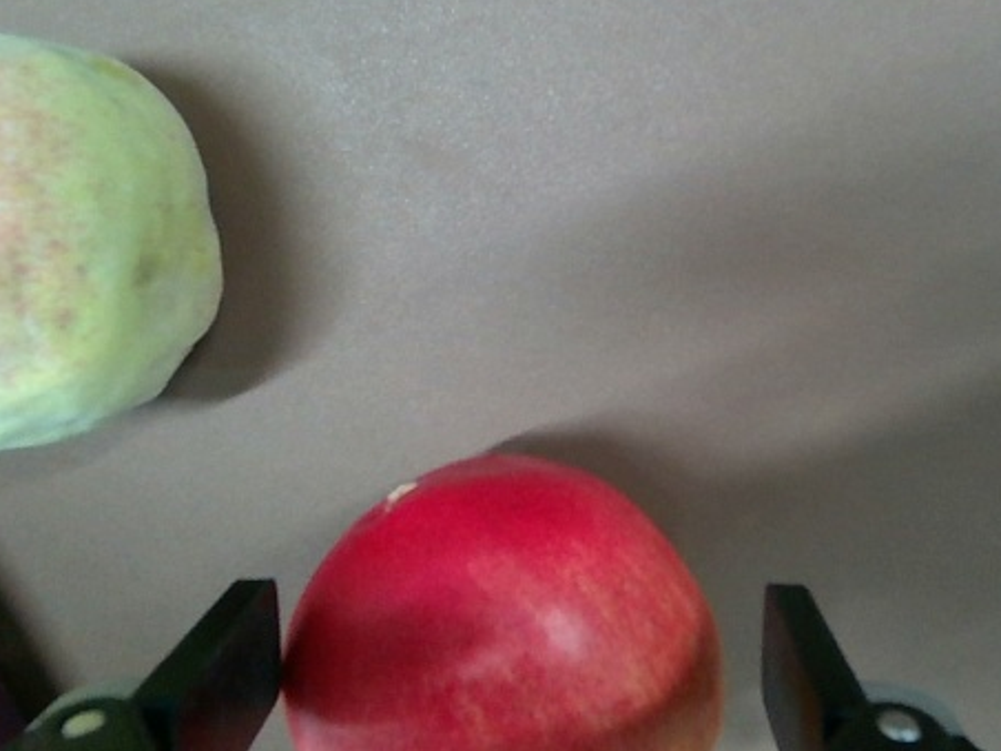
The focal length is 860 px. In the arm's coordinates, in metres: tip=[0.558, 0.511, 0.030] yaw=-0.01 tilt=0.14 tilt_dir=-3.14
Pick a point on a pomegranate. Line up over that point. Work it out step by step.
Pomegranate: at (501, 639)
Going straight down, the gripper lands at: (531, 605)
Error right in the picture: about 0.003 m
Error up in the picture: about 0.011 m, ignoring height (the point only appears below the landing spot because of the viewpoint)
Picture right, in the arm's axes = (cos(yaw), sin(yaw)) = (cos(-0.01), sin(-0.01)) = (1.000, -0.010)
Picture up, in the arm's axes = (-sin(yaw), cos(yaw)) = (0.010, 1.000)
Move = error right * picture right + error up * picture up = 0.003 * (1.000, -0.010) + 0.011 * (0.010, 1.000) = (0.003, 0.011) m
New position = tip + move = (0.558, 0.511) + (0.003, 0.011) = (0.561, 0.522) m
Distance to move = sqrt(0.003^2 + 0.011^2) = 0.011 m
Lined up to begin with (within 0.02 m)? 0.011 < 0.02, so yes
